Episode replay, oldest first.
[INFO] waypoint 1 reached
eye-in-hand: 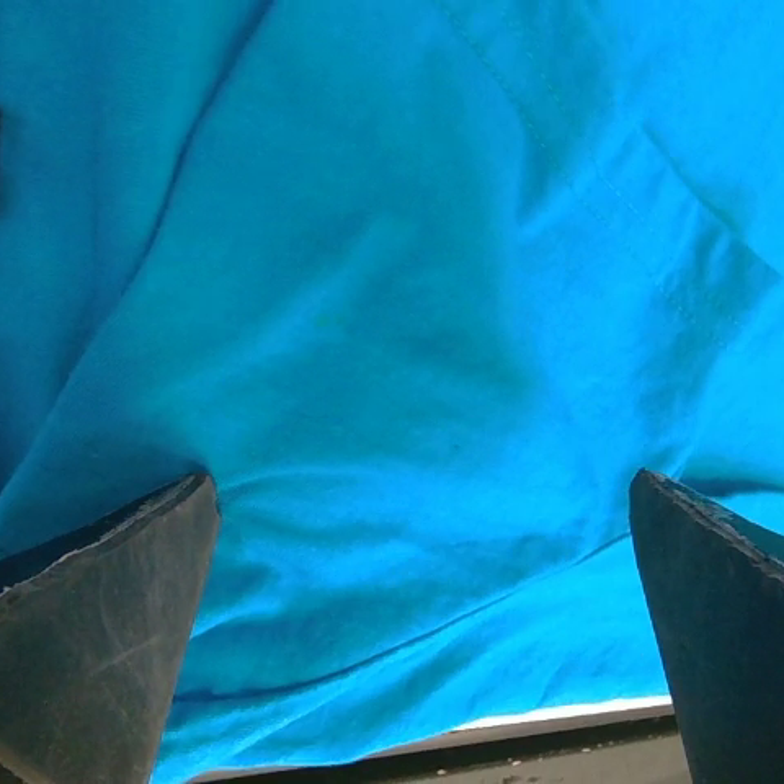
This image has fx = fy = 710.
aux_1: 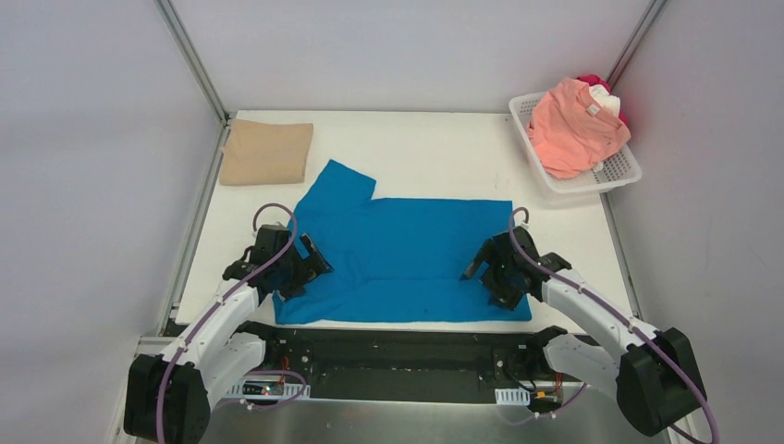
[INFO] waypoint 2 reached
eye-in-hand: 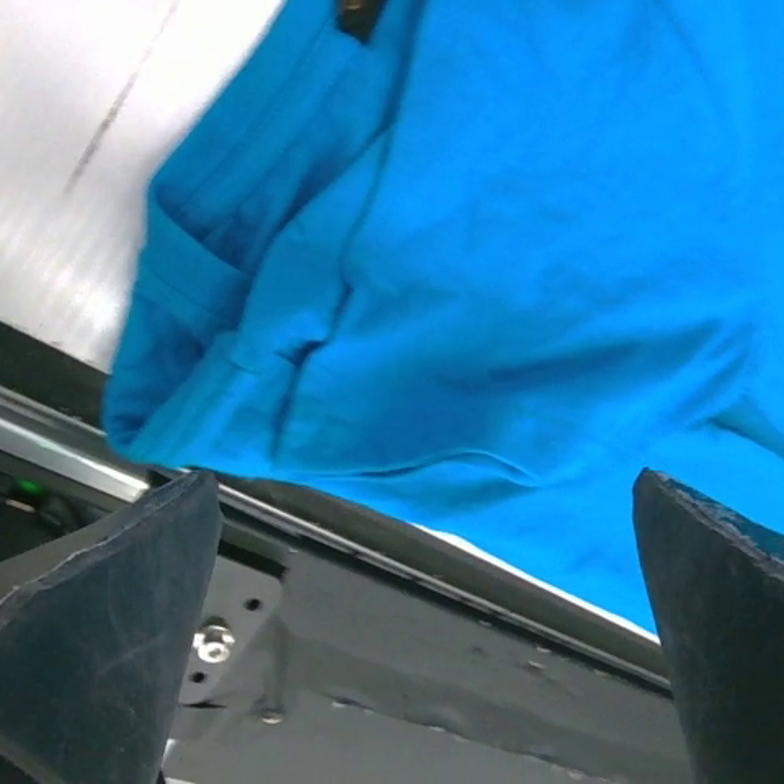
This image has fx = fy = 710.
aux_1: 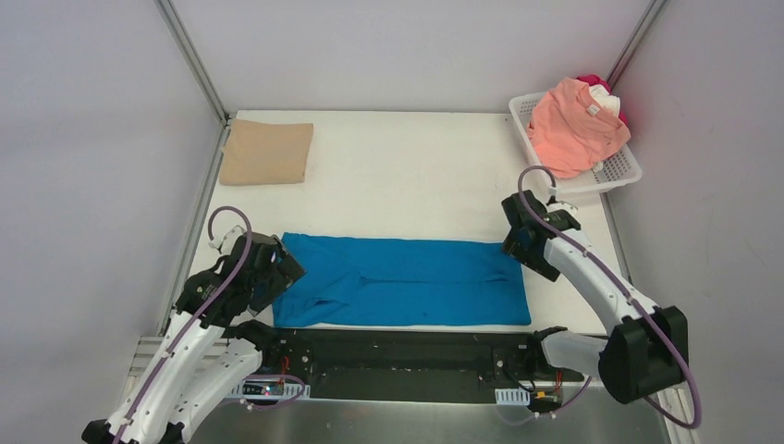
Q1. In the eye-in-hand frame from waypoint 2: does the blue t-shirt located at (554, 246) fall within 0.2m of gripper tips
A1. Yes.

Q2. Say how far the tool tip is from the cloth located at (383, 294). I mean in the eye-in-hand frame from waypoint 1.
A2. 0.041m.

